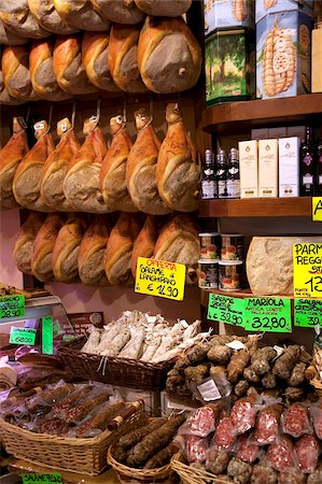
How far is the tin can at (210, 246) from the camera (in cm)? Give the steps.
Opposite edges: (209, 232), (209, 260)
Actual size: about 10.2 cm
Size in the image = 260 - 232 = 28 px
Focal length: about 540 px
Depth = focal length * actual size / size in the image = 540 * 10.2 / 28 = 196.7 cm
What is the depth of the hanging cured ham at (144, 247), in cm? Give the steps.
Opposite edges: (150, 215), (134, 279)
Actual size: about 28.3 cm
Size in the image = sqrt((150 - 134)^2 + (279 - 215)^2) = 66 px
Depth = focal length * actual size / size in the image = 540 * 28.3 / 66 = 231.5 cm
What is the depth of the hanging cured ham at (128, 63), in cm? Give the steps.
Opposite edges: (119, 25), (128, 92)
Actual size: about 27.5 cm
Size in the image = sqrt((128 - 119)^2 + (92 - 25)^2) = 68 px
Depth = focal length * actual size / size in the image = 540 * 27.5 / 68 = 218.4 cm
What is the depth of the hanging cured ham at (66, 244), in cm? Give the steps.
Opposite edges: (73, 214), (62, 282)
Actual size: about 32.7 cm
Size in the image = sqrt((73 - 62)^2 + (282 - 214)^2) = 69 px
Depth = focal length * actual size / size in the image = 540 * 32.7 / 69 = 255.9 cm
